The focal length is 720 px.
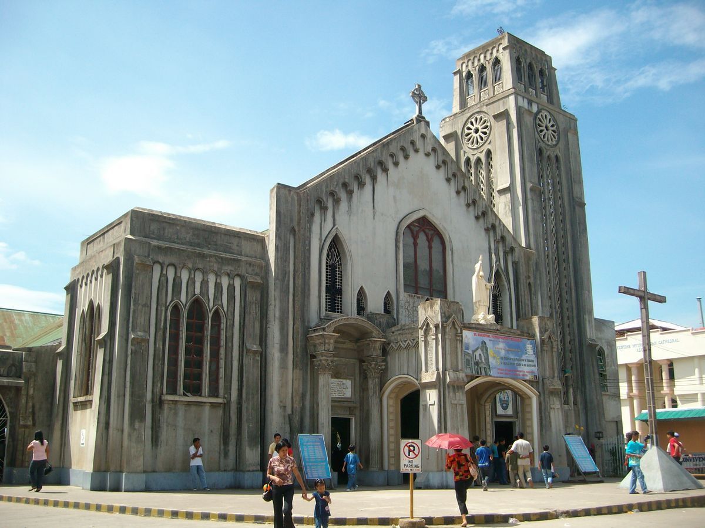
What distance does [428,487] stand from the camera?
22094 mm

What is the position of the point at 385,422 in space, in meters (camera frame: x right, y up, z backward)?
(1.11, -5.40, -24.72)

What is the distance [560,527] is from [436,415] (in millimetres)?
9869

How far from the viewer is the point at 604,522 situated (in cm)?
1291

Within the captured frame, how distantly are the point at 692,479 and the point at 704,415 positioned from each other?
24.3m

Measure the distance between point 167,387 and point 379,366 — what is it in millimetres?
7186

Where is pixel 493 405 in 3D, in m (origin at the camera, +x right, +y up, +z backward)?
(5.56, -5.56, -28.52)

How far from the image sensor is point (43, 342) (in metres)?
28.8

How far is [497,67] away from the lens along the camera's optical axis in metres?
38.9

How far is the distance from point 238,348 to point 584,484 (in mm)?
12223

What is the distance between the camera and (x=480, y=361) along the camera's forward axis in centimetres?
2353

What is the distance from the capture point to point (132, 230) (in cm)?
2175

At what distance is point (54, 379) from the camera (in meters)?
25.3

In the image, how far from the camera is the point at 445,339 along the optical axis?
2256 centimetres

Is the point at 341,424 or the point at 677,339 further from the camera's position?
the point at 677,339

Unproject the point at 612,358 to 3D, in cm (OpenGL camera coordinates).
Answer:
(1394, -505, -3884)

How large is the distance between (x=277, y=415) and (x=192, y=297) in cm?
454

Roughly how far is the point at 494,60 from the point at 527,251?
1294 cm

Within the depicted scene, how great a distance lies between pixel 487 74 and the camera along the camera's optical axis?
1545 inches

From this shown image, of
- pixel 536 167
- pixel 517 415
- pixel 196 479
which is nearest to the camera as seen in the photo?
pixel 196 479

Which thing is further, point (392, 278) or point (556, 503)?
point (392, 278)

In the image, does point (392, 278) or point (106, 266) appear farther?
point (392, 278)

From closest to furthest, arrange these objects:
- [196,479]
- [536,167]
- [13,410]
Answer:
[196,479] → [13,410] → [536,167]
